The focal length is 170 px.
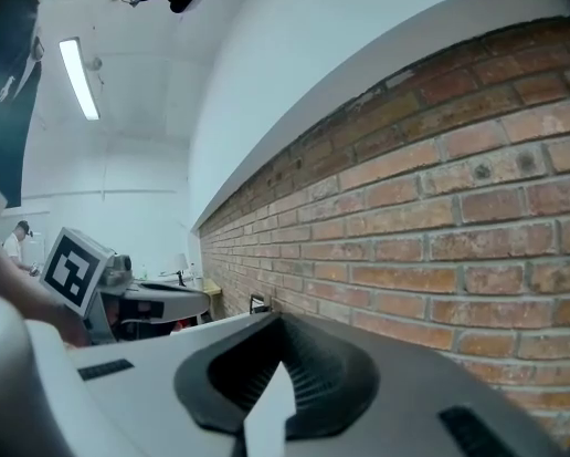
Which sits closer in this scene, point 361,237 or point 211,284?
point 361,237

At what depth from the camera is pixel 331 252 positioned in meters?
0.437

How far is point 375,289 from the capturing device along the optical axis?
0.333 metres

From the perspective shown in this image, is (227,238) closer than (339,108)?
No

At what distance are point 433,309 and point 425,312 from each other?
1.7 cm

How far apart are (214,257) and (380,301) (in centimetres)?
151.0

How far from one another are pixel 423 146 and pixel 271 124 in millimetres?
356

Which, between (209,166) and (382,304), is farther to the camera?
(209,166)

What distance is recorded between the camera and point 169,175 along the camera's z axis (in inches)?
89.18

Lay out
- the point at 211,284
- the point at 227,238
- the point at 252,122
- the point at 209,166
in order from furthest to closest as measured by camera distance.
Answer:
the point at 211,284
the point at 227,238
the point at 209,166
the point at 252,122

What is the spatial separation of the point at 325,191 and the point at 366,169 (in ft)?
0.426

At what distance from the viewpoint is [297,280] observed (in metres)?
0.555

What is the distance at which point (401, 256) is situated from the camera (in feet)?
0.948

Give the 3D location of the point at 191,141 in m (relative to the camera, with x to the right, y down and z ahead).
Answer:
(-1.354, -1.270, 2.111)

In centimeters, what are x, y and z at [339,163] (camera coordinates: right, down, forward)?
(14.0, -16.9, 40.5)

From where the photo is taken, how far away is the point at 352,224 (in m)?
0.383

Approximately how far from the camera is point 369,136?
0.332 metres

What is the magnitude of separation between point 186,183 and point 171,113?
41.18 inches

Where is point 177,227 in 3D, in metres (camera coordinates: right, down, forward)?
(-1.594, -0.025, 2.245)

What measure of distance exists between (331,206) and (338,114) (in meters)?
0.253

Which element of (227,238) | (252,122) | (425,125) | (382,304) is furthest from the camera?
(227,238)

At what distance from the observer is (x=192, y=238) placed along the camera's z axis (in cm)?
234.0

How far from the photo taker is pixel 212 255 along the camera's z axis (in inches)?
63.97
